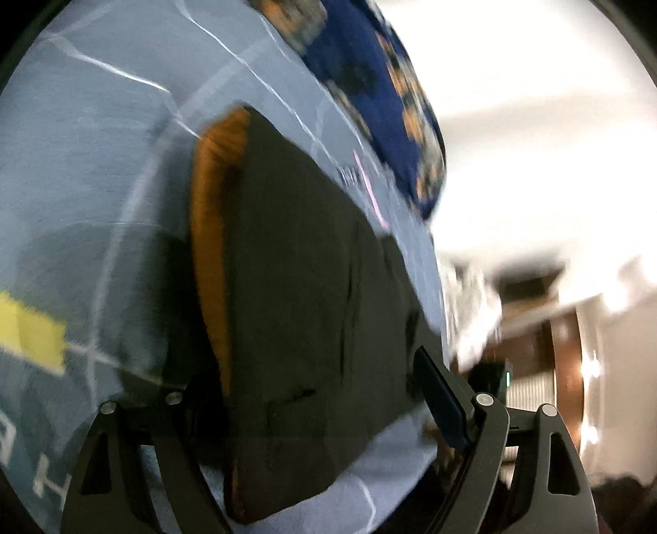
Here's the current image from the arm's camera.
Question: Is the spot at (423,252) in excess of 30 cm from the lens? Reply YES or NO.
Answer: YES

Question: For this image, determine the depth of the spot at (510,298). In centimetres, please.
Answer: 197.1 cm

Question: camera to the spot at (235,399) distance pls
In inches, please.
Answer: 3.0 in

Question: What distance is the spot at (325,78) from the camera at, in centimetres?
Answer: 29.8 cm

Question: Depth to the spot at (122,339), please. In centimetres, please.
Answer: 6.8 cm

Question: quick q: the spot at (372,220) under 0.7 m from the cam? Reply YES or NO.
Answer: YES

